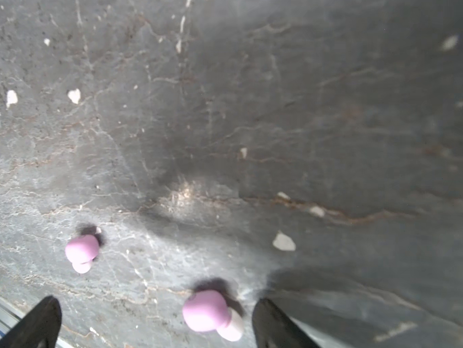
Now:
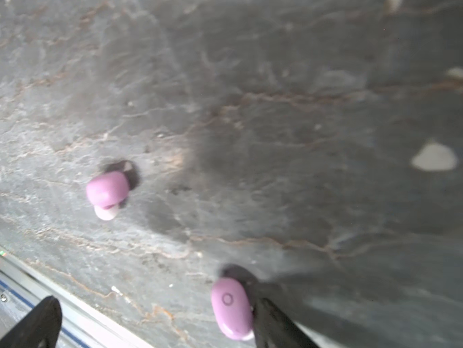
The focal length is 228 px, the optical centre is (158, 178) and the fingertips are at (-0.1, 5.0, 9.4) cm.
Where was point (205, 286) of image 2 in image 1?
[162, 327]
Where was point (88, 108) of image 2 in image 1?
[67, 186]
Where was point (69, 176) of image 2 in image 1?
[53, 234]
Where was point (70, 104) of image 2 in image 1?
[53, 182]
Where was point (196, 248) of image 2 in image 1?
[153, 296]
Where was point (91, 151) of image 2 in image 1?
[70, 217]
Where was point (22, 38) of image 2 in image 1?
[17, 132]
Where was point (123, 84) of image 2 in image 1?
[92, 174]
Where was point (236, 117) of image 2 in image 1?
[168, 204]
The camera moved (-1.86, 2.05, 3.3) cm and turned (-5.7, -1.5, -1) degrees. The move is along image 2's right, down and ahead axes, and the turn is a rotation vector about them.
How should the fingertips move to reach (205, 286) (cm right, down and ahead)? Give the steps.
Same point in image 1: (162, 327)
Lens distortion: small
Corrected for the turn = (162, 327) rotated by (5.7, 1.5, 1) degrees = (165, 297)
Parallax in x = 165 − 205 = -40 px
Pixels from centre = 165 − 158 = 7 px
Depth = (focal length × move right − pixels from centre × move ahead) / parallax = (228 × (-1.86) − 7 × 3.3) / (-40) = (-424.08 − 23.1) / (-40) = -447.18 / (-40) = 11.2 cm
Right of the camera ≈ 2.3 cm
Down from the camera ≈ 5.0 cm
From the fingertips = (right, down, depth) − fingertips = (2.3, 5.0, 11.2) − (-0.1, 5.0, 9.4) = (2.4, 0.0, 1.8) cm
Between the fingers? no
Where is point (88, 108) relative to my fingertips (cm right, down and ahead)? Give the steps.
Same point in image 1: (67, 186)
Lens distortion: small, but non-square pixels can throw off triangulation
Depth ≈ 10.7 cm
Right of the camera ≈ -3.3 cm
Down from the camera ≈ -3.1 cm
From the fingertips = (right, down, depth) − fingertips = (-3.3, -3.1, 10.7) − (-0.1, 5.0, 9.4) = (-3.2, -8.1, 1.3) cm
Between the fingers? no
